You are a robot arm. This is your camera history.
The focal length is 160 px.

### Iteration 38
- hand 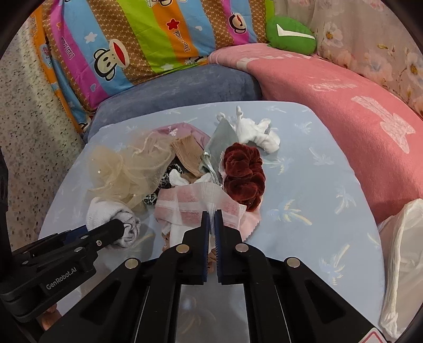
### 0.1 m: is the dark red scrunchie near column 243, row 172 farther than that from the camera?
Yes.

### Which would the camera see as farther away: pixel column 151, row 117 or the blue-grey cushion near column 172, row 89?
The blue-grey cushion near column 172, row 89.

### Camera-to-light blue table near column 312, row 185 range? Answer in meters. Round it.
0.20 m.

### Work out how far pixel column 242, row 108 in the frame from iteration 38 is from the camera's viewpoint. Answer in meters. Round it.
0.36 m.

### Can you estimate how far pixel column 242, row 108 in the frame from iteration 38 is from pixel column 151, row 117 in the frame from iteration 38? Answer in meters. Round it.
0.24 m.


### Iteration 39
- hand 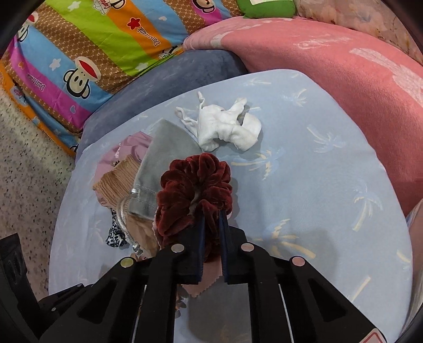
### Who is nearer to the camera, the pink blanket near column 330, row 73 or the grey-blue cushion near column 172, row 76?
The pink blanket.

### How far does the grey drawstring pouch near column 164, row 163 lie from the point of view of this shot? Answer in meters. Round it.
0.14 m.

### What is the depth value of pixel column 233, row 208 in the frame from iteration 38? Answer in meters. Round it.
0.15 m.

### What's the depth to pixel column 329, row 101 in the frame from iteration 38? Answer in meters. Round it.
0.29 m.

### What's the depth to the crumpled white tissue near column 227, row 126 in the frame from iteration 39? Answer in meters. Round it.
0.15 m.

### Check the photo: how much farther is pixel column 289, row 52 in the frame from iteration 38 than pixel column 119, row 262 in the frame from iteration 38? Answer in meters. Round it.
0.47 m.

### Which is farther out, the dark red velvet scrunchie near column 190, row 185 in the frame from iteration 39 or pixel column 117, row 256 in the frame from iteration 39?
Pixel column 117, row 256 in the frame from iteration 39.

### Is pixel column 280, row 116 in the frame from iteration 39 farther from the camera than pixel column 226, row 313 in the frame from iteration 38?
Yes.

